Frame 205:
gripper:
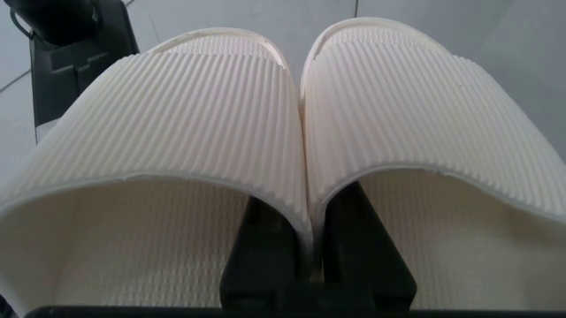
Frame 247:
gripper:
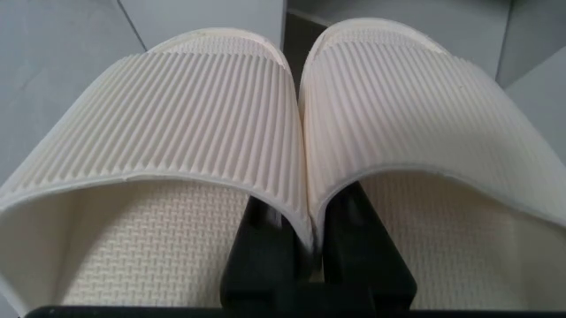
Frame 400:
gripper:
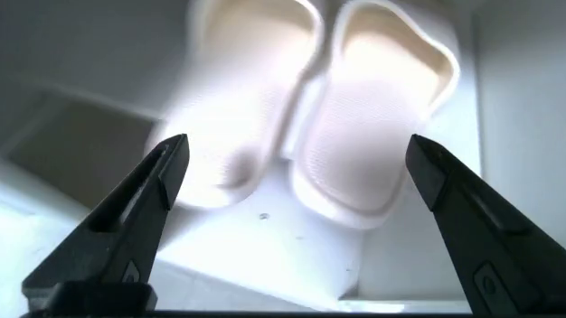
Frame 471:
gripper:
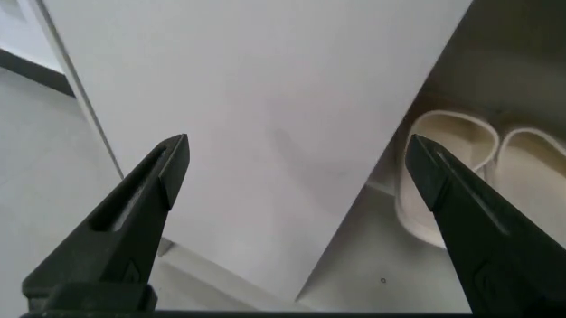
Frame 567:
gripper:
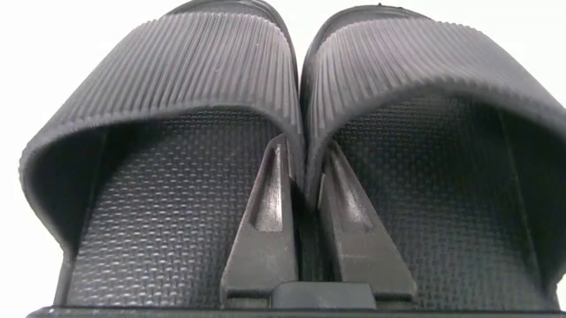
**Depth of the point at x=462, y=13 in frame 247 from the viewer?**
42.9 centimetres.

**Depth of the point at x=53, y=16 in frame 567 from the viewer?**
29.6 centimetres.

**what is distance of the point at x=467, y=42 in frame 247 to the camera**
41.9 centimetres.

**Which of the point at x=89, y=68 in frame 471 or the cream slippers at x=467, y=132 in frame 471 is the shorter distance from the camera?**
The point at x=89, y=68 in frame 471.

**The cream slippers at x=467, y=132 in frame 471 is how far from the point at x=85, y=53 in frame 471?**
43.2 centimetres.

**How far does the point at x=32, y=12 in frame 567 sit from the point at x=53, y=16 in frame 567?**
2.5 centimetres.

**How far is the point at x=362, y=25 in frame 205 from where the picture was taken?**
18.4 centimetres.

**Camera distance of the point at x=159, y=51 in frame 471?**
22.6 centimetres.

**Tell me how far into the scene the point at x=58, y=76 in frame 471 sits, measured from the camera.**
80.5 centimetres.

